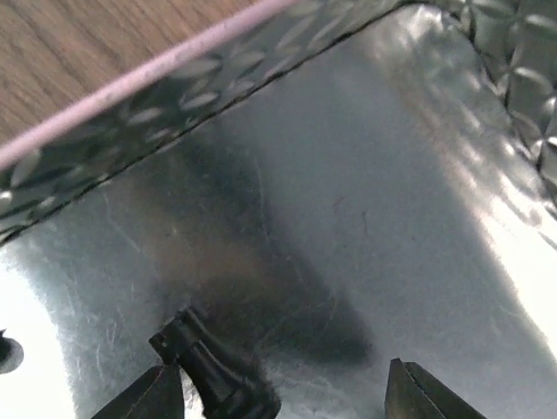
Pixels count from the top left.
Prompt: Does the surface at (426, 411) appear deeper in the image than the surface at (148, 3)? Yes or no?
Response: No

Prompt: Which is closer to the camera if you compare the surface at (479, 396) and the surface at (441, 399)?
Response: the surface at (441, 399)

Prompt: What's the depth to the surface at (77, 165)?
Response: 6.9 cm or so.

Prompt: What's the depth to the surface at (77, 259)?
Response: 9.5 cm from the camera.

